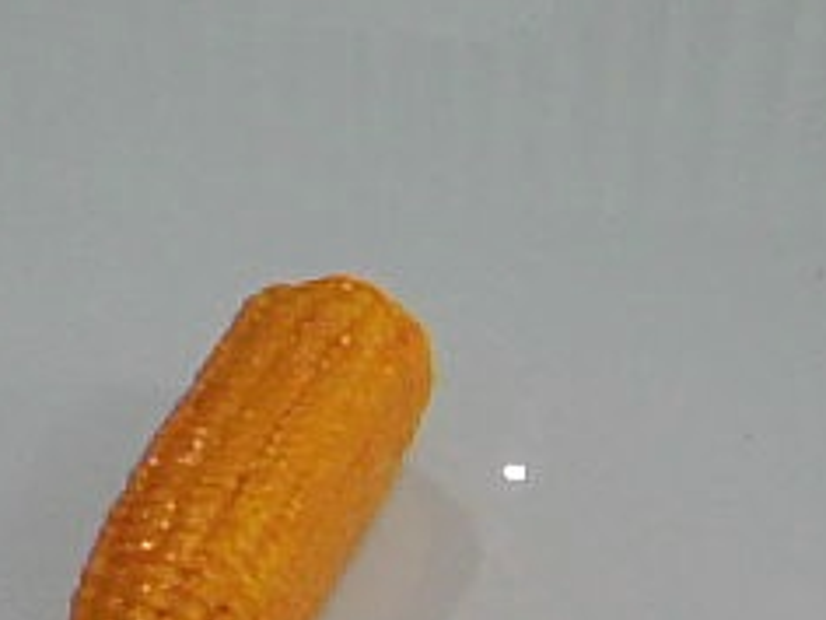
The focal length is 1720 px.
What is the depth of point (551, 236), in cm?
49.4
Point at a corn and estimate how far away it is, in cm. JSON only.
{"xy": [246, 516], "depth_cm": 32.3}
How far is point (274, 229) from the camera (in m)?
0.50
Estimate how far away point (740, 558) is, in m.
0.38
